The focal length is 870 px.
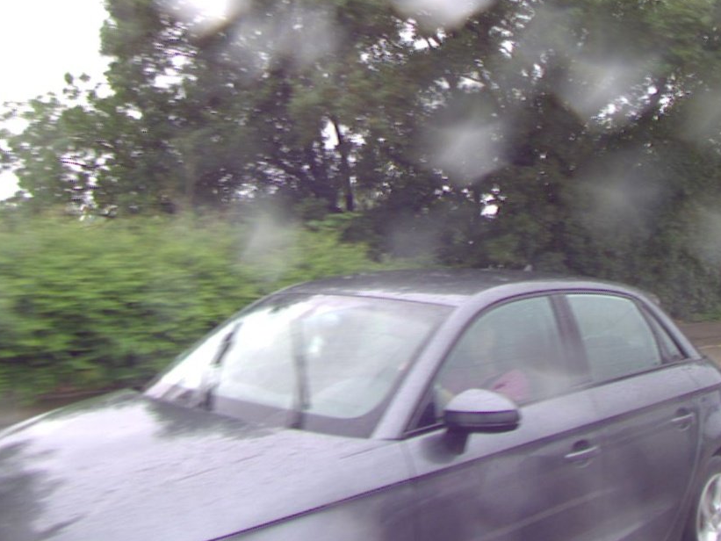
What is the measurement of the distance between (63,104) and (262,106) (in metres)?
5.36

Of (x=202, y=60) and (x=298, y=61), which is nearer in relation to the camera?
(x=298, y=61)

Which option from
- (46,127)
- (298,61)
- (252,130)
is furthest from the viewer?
(46,127)

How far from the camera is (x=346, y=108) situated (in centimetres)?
1292

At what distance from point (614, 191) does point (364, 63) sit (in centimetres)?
509

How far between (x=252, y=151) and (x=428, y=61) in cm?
423

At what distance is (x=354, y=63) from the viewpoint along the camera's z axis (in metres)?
13.6

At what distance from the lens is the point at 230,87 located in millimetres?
17799

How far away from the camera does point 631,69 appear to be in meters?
12.3

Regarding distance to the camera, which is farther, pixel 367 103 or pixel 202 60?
pixel 202 60

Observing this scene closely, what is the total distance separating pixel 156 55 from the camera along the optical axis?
15973 mm

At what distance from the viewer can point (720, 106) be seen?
58.4ft

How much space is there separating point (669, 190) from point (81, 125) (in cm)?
1192

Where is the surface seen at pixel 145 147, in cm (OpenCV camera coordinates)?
(-491, -267, 1948)

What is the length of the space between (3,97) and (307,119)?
28.8 feet

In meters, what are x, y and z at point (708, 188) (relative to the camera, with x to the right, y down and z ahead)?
(6.92, -1.60, 17.77)

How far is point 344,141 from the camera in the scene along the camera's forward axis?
14556mm

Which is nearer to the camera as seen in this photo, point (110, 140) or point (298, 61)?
point (298, 61)

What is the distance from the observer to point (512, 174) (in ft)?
45.0

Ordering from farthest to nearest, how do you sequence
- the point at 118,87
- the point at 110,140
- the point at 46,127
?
the point at 46,127
the point at 110,140
the point at 118,87

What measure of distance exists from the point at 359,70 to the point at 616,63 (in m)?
5.22

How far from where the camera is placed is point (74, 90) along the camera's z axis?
19036 mm

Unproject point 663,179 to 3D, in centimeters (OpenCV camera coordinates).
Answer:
(565, -166, 1661)
